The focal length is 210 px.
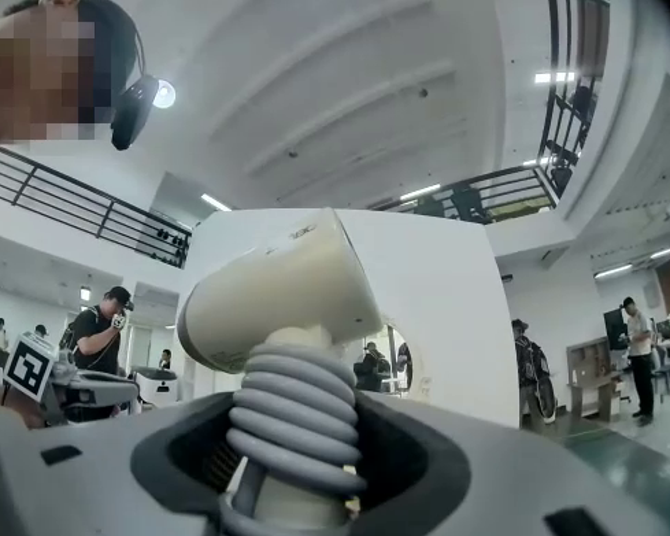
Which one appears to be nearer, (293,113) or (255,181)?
(293,113)

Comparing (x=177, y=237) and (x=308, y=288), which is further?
(x=177, y=237)

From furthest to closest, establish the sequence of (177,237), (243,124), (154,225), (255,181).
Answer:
(255,181)
(243,124)
(177,237)
(154,225)

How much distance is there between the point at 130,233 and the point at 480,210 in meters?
5.82

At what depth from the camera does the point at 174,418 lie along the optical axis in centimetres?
5.0

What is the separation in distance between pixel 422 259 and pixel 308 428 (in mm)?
1418

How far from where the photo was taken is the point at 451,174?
17.852 feet

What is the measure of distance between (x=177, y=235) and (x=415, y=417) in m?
4.84

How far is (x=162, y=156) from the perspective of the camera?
10.959ft

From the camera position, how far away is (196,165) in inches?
158.23

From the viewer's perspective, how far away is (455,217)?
3346 millimetres

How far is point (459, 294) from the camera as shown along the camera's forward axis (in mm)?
1173

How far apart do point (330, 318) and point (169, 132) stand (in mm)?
5692

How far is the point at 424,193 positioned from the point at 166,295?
16.484 feet

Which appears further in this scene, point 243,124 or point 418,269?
point 243,124

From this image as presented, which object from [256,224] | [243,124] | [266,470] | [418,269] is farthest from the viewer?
[243,124]

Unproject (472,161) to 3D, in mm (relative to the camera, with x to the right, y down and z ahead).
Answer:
(3674, -2857, 4920)

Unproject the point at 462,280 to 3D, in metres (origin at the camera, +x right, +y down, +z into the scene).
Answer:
(0.776, 0.060, 1.195)

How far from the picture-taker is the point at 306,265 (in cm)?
9.5

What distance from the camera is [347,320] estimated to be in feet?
0.32

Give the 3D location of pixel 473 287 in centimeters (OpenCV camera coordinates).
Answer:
(83.0, 9.6, 115.4)

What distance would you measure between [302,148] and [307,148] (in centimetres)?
13.5

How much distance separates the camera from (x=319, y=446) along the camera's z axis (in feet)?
0.20
